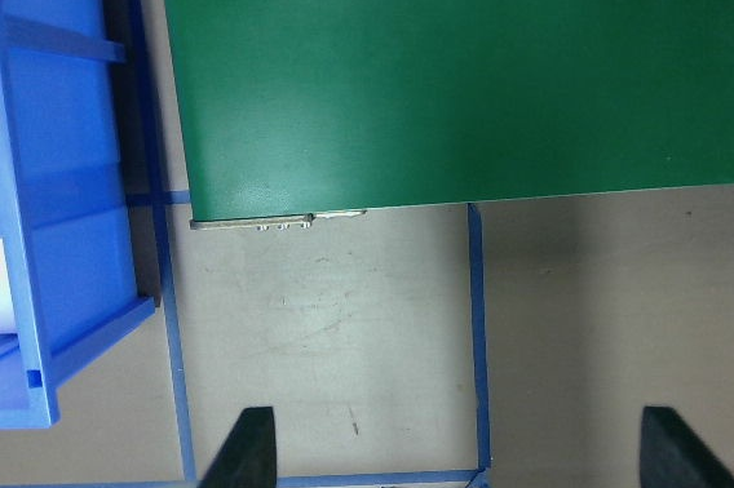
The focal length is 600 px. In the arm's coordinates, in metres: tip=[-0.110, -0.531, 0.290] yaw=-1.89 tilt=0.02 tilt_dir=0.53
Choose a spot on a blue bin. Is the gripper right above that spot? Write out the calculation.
Blue bin: at (70, 304)
Where the gripper would land: (442, 240)
Error right in the image ≈ -0.235 m
Error up in the image ≈ -0.022 m
Image right, in the arm's axes = (cos(yaw), sin(yaw)) = (cos(-1.89), sin(-1.89)) = (-0.314, -0.949)
Image up, in the arm's axes = (-sin(yaw), cos(yaw)) = (0.949, -0.314)
Move = error right × image right + error up × image up = -0.235 × (-0.314, -0.949) + (-0.022) × (0.949, -0.314) = (0.053, 0.230) m
Goal = tip + move = (-0.110, -0.531) + (0.053, 0.230) = (-0.057, -0.301) m
Distance to move = √(0.053² + 0.230²) = 0.236 m
Lined up (within 0.02 m)? 0.236 ≥ 0.02, so no
